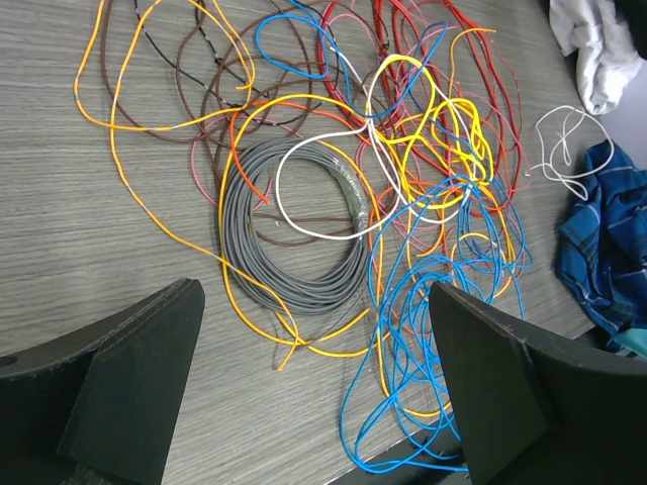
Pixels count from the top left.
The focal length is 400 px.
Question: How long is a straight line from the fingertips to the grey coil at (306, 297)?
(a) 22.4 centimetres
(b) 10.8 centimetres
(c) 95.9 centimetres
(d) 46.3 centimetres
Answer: b

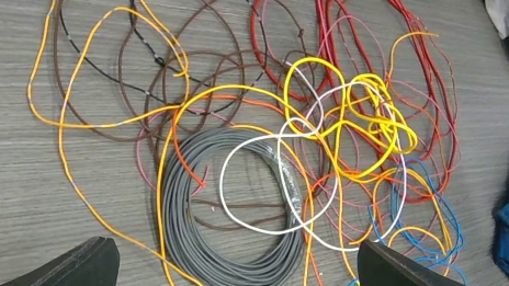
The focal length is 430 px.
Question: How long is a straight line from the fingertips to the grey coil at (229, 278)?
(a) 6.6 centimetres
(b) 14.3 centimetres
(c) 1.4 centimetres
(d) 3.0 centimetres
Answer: b

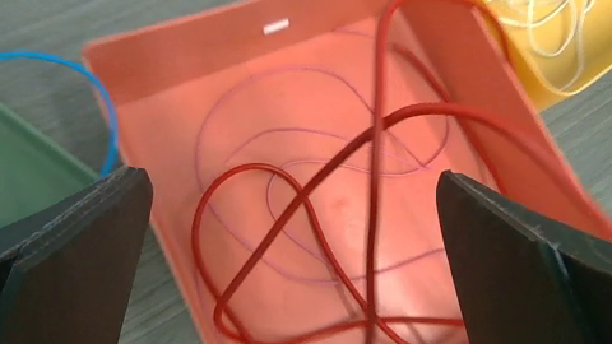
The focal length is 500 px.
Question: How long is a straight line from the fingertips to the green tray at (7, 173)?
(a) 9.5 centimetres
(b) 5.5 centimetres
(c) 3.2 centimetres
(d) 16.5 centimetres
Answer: d

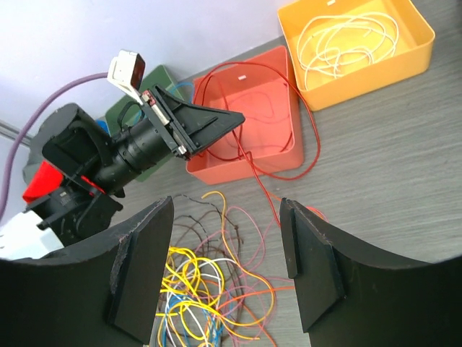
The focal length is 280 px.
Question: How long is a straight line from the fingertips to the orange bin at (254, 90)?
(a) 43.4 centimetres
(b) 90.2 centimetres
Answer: a

